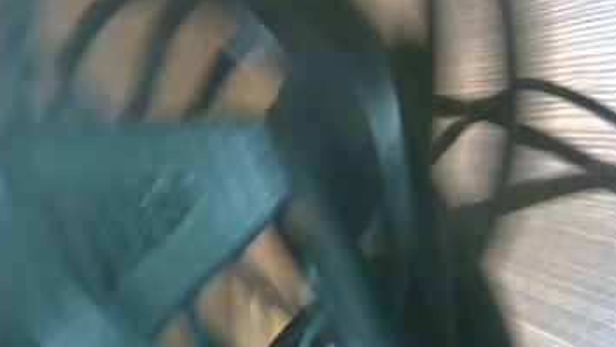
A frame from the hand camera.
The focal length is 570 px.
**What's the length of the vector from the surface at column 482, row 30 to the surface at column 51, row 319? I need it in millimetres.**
Close to 267 mm.

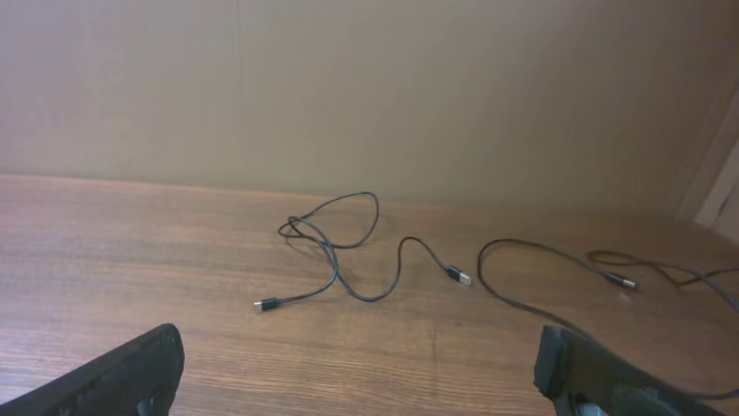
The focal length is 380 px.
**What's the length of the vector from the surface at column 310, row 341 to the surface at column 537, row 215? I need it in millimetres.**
Close to 433 mm.

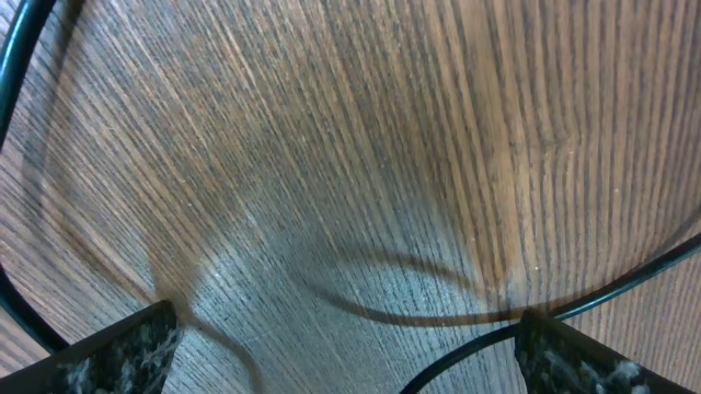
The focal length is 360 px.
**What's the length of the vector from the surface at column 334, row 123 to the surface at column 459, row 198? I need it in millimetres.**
Close to 36 mm.

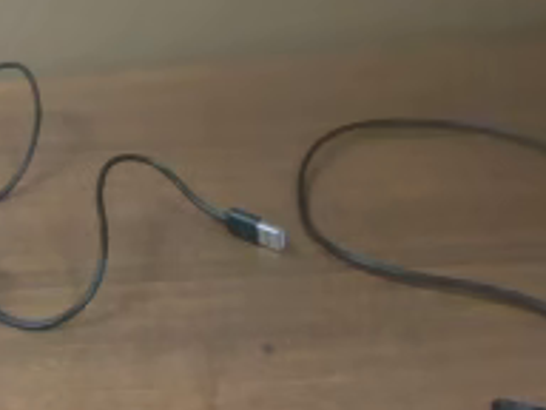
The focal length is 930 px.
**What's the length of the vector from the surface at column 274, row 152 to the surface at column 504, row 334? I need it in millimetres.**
Close to 167 mm.

